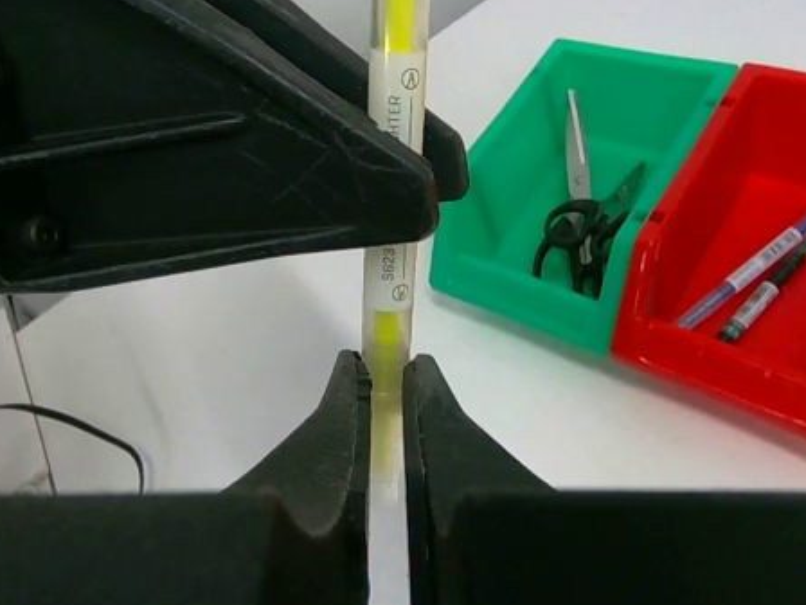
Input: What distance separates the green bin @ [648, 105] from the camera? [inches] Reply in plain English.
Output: The green bin @ [648, 105] appears at a camera distance of 17.0 in.
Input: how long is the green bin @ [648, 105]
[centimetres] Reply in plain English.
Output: A ruler laid along the green bin @ [648, 105] would read about 17.6 cm.
